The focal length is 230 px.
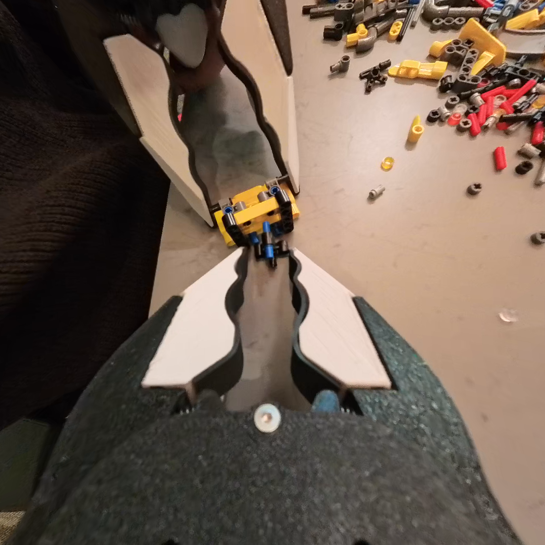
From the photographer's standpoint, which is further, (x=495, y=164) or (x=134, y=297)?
(x=134, y=297)

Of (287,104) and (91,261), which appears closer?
(287,104)

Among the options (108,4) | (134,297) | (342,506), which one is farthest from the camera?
(134,297)

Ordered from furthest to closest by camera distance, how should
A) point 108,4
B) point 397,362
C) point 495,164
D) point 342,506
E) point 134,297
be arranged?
point 134,297 → point 495,164 → point 108,4 → point 397,362 → point 342,506

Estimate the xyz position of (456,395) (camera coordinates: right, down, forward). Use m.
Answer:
(0.100, 0.067, 0.124)

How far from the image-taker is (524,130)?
0.156 m

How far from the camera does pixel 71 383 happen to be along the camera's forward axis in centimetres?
19.2

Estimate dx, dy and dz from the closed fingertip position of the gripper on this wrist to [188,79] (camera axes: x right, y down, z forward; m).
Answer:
(-0.062, -0.128, 0.016)

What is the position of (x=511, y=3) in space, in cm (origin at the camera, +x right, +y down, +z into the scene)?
(16.4, -18.5, 15.7)

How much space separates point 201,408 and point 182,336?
2.6 centimetres

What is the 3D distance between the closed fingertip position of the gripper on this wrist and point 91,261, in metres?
0.129

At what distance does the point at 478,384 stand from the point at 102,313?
0.838 ft

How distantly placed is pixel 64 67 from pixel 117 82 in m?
0.143

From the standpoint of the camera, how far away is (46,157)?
0.530ft

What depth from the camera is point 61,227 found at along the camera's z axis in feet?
0.485

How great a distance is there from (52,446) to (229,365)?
305 millimetres

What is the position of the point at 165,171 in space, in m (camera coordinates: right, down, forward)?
(-0.065, -0.062, 0.140)

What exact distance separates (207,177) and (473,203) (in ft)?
0.616

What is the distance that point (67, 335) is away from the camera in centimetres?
16.9

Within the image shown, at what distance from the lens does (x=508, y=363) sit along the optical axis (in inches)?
4.90

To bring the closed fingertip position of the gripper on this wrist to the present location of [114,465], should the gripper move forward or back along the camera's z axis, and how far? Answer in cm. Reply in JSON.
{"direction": "back", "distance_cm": 10.8}

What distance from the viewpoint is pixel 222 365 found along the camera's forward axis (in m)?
0.067

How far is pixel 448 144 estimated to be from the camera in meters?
0.161

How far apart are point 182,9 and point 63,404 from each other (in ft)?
1.134

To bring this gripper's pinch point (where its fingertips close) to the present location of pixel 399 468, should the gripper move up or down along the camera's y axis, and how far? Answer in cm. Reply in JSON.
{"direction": "down", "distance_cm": 5.3}

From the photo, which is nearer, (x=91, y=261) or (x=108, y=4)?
(x=108, y=4)

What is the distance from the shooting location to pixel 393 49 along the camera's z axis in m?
0.188
